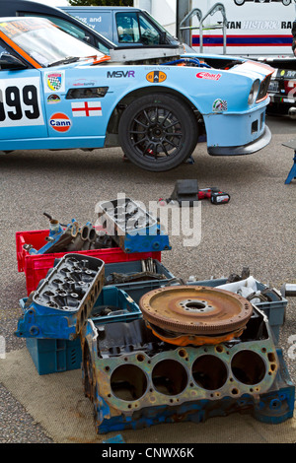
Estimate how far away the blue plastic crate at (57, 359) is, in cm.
279.3
